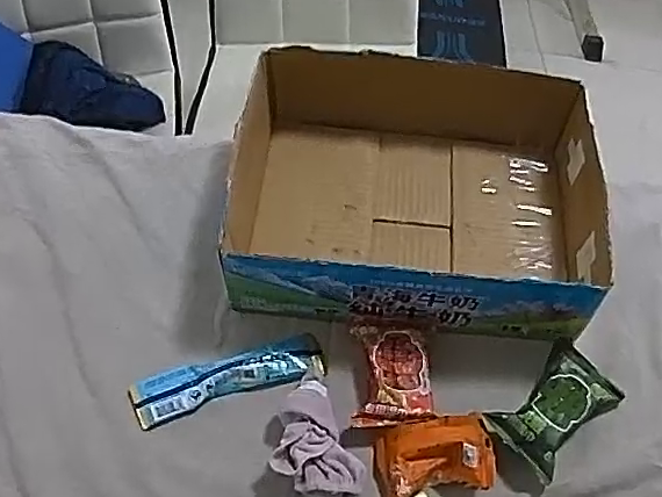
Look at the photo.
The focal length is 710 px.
- If the camera wanted to lean toward the orange snack packet at (436, 454), which way would it lean, left or right?
= right
- Which side of the image centre has room free of the orange snack packet at (436, 454), left or right?
= left
